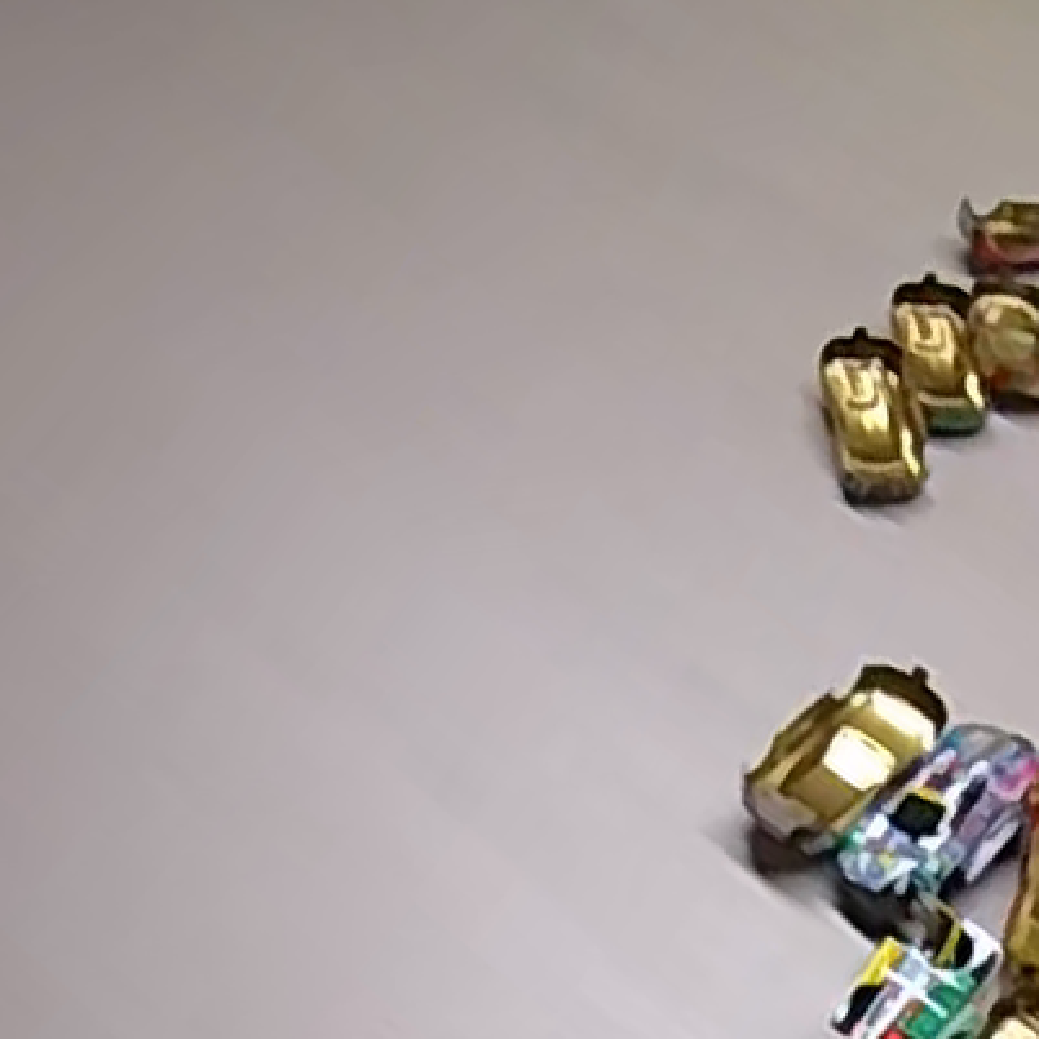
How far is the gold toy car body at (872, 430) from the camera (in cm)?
55.6
